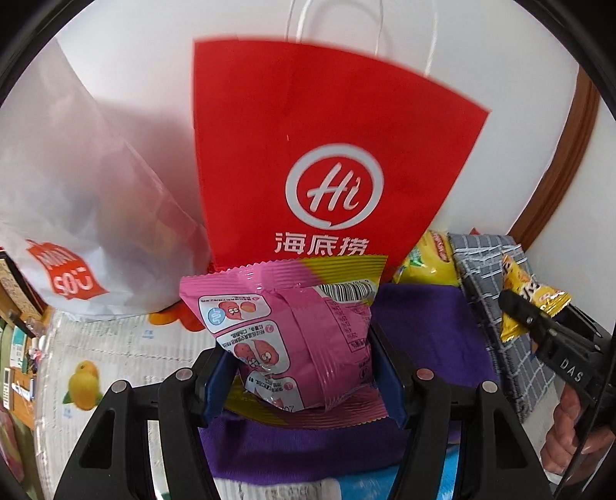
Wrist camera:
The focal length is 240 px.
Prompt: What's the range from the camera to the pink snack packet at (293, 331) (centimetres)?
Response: 8.5 cm.

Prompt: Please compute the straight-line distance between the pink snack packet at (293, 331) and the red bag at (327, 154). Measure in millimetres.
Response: Looks like 133 mm.

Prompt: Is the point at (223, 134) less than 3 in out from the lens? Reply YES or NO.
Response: NO

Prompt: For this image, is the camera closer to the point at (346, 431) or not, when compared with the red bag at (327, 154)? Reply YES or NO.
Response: NO

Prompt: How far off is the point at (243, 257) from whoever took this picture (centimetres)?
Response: Looks like 23.8 cm.

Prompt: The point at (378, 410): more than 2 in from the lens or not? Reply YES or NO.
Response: YES

